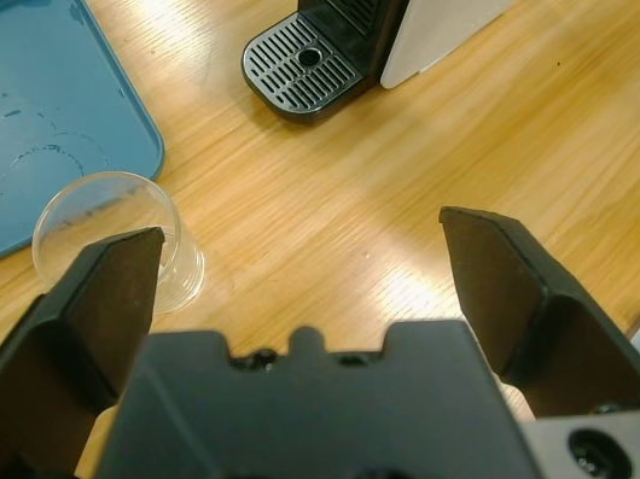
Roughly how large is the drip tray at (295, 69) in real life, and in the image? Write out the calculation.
Real span ≈ 8.0 cm
Edge pixels: (261, 35), (329, 103)
Span in pixels = √((329 − 261)² + (103 − 35)²) = 96 px
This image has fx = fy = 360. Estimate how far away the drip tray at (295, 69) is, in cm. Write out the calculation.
Distance from the camera = focal length × real span ÷ span in pixels = 360 × 8.0 ÷ 96 = 30.0 cm
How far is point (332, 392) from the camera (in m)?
0.049
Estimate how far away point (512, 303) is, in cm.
8.3
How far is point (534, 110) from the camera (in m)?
0.321
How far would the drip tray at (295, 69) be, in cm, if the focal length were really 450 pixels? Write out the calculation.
Distance from the camera = focal length × real span ÷ span in pixels = 450 × 8.0 ÷ 96 = 37.5 cm
